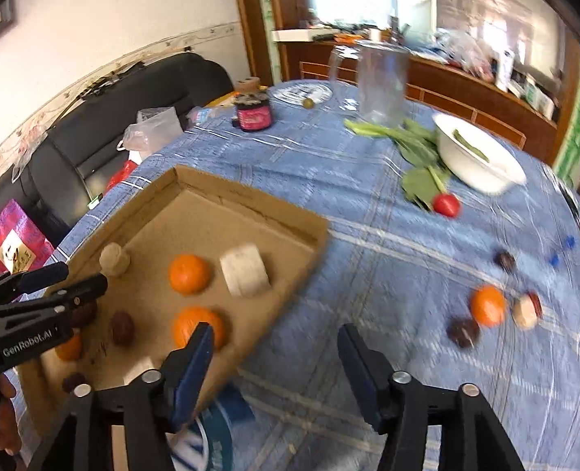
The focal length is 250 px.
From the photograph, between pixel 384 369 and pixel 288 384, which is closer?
pixel 384 369

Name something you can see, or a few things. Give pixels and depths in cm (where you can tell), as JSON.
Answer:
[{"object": "orange", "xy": [190, 274], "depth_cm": 18.0}, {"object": "glass pitcher", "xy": [381, 82]}, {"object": "red tomato", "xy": [446, 205], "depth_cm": 22.0}, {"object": "pale block", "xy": [245, 270], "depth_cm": 17.2}, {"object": "white bowl", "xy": [479, 160], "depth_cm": 21.7}, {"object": "dark jar", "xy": [254, 111], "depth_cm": 35.6}]

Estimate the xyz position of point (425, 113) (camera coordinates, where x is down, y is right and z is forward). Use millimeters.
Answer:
(-257, 278, 415)

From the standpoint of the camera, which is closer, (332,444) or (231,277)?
(332,444)

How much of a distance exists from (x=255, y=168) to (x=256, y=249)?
0.135 m

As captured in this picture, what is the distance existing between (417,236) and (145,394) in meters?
0.236

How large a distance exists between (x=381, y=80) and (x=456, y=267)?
0.905 ft

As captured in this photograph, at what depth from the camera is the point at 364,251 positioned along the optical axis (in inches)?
8.37

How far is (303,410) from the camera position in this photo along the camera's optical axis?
134mm

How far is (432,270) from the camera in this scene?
194mm

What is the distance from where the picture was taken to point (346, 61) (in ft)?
2.617

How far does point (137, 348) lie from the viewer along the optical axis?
0.530ft

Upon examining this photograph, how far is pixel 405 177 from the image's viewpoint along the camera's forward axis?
0.902 feet

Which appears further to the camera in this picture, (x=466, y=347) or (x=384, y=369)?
(x=466, y=347)

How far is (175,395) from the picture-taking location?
2.34 inches

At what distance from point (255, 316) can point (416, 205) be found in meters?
0.189

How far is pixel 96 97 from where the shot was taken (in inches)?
28.26

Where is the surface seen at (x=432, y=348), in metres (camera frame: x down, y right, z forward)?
(0.081, 0.109, 0.152)
